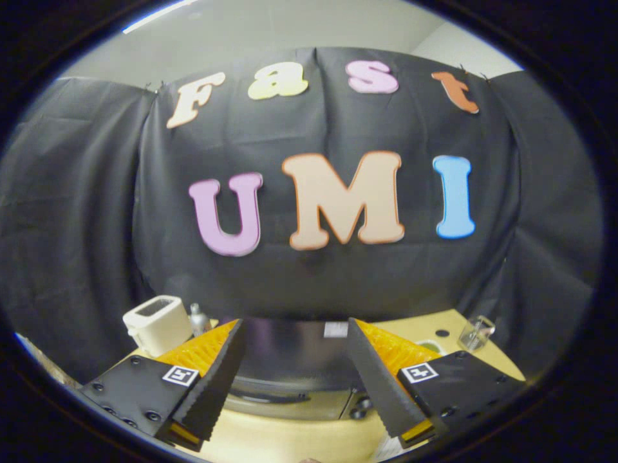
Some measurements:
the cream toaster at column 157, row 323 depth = 40 cm
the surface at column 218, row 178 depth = 66 cm
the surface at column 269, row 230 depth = 67 cm
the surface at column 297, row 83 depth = 58 cm
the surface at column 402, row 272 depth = 65 cm
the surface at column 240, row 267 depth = 70 cm
